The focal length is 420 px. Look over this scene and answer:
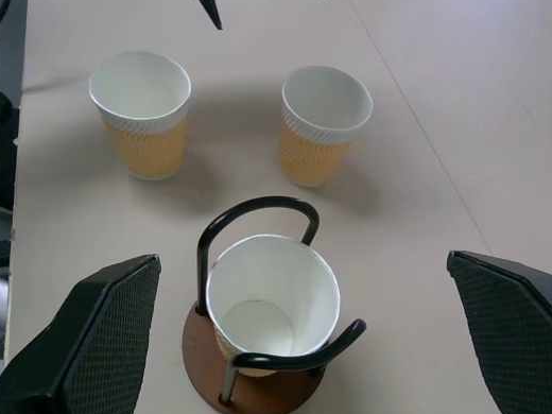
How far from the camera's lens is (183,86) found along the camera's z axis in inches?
12.85

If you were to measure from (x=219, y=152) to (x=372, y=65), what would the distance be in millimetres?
232

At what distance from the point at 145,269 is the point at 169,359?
0.750 feet

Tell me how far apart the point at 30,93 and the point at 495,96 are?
51.5 cm

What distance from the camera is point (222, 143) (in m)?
0.403

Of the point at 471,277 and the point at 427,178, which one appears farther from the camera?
the point at 427,178

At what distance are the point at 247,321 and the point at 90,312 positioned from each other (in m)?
0.248

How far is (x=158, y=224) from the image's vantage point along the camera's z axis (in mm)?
348

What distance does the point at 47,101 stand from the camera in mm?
391

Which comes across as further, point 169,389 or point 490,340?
point 169,389

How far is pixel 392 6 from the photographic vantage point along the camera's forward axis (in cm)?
57.9

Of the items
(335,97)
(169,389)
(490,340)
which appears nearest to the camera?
(490,340)

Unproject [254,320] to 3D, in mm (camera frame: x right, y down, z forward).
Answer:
(-16, 84, 308)

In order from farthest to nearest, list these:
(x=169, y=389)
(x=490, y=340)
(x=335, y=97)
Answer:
(x=335, y=97) > (x=169, y=389) > (x=490, y=340)

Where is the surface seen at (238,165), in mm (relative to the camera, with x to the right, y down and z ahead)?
(-35, -39, 394)

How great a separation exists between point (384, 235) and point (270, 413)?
7.24 inches

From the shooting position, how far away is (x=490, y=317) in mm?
87

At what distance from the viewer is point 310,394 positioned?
291 millimetres

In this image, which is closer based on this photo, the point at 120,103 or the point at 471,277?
the point at 471,277

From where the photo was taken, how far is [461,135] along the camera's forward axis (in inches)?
18.61

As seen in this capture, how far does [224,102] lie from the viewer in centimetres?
43.0

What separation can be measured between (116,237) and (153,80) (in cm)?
13.1

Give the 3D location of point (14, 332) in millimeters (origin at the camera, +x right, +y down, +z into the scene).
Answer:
(-183, 88, 284)
